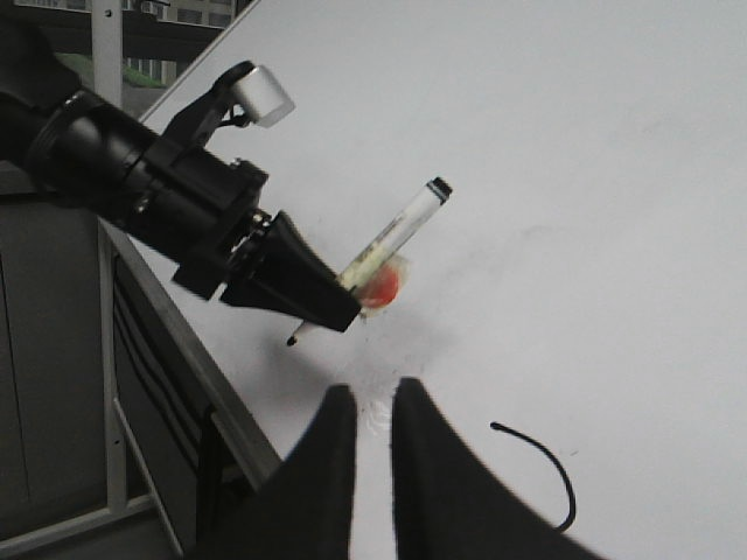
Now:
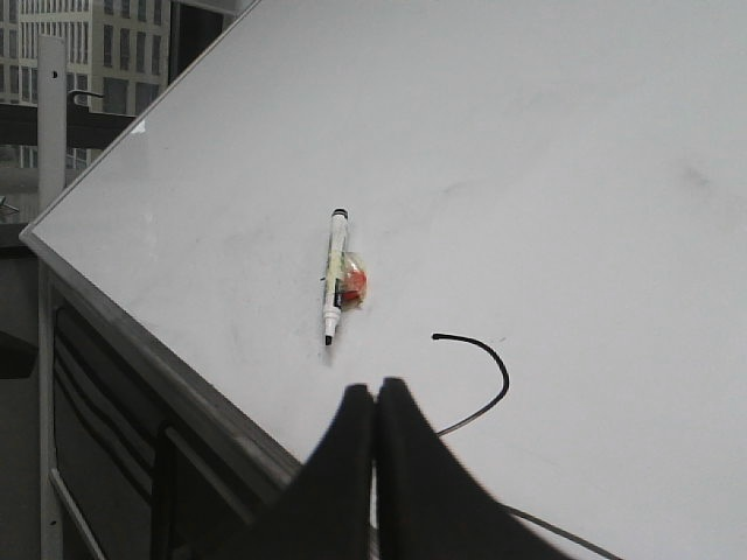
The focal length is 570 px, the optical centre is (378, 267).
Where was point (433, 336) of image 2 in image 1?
[492, 425]
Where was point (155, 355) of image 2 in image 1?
[198, 363]
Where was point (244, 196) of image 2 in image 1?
[299, 186]
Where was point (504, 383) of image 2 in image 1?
[570, 511]
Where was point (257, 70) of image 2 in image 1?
[324, 20]
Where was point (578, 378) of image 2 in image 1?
[660, 531]
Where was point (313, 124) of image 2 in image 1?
[380, 106]
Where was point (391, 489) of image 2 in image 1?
on the gripper
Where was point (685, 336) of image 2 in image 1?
out of view
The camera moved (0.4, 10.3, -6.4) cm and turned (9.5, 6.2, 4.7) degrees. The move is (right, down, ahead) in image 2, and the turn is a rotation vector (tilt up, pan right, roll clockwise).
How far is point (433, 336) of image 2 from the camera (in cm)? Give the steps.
Same point in image 1: (492, 425)
Lens distortion: small
With the camera's turn undone = (492, 425) rotated by (-9.5, -6.2, -4.7) degrees = (451, 521)
Parallax in y = 521 - 336 = 185 px
Pixels from centre = 521 - 267 = 254 px
Depth = (focal length * move down - pixels from centre * move ahead) / parallax = (570 * 10.3 - 254 * (-6.4)) / 185 = (5871 - (-1625.6)) / 185 = 7496.6 / 185 = 40.5 cm
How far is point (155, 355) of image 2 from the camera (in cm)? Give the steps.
Same point in image 1: (198, 363)
Lens distortion: small
With the camera's turn undone = (198, 363) rotated by (-9.5, -6.2, -4.7) degrees = (131, 489)
Parallax in y = 489 - 355 = 134 px
Pixels from centre = 489 - 267 = 222 px
Depth = (focal length * move down - pixels from centre * move ahead) / parallax = (570 * 10.3 - 222 * (-6.4)) / 134 = (5871 - (-1420.8)) / 134 = 7291.8 / 134 = 54.4 cm
